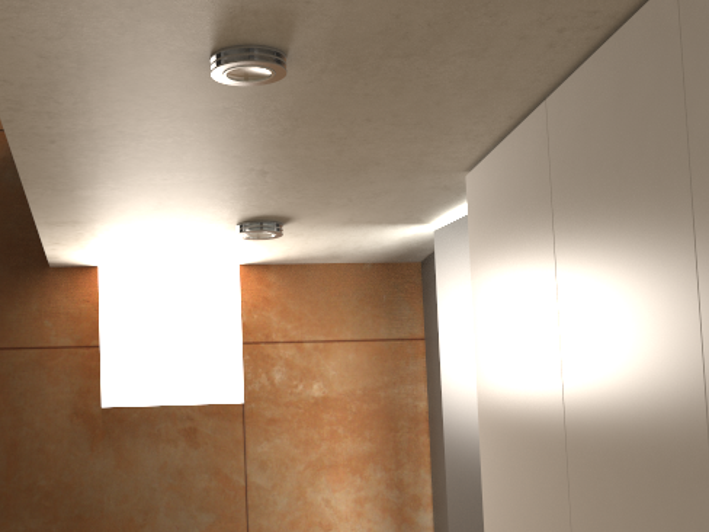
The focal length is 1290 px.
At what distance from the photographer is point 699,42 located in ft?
8.10

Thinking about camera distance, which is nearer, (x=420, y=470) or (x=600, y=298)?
(x=600, y=298)

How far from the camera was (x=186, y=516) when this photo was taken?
5.34 meters

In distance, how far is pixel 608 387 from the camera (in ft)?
9.58

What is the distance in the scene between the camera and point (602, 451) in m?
2.95

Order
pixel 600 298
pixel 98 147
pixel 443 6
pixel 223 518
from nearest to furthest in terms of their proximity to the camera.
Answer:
1. pixel 443 6
2. pixel 600 298
3. pixel 98 147
4. pixel 223 518

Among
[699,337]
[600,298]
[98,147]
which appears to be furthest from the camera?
[98,147]

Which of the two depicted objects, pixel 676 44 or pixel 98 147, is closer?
pixel 676 44

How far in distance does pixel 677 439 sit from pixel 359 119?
136 centimetres

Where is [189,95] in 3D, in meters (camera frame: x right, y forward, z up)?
(-0.41, 3.23, 0.42)

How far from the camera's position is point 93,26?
2.75 meters

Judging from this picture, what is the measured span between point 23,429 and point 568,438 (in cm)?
286

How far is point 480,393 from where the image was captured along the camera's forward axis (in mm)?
3966

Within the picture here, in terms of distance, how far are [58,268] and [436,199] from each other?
1808 mm

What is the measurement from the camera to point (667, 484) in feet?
8.52

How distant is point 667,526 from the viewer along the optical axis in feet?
8.52

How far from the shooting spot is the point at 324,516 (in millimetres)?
5441

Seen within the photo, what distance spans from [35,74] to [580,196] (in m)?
1.31

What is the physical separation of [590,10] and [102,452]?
10.7 feet

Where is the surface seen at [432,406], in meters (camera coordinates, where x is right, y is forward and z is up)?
(0.33, 5.51, -0.60)

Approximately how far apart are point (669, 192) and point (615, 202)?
284 millimetres

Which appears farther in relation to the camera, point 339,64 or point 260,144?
point 260,144

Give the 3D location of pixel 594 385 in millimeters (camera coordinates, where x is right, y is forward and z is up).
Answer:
(560, 2999, -280)
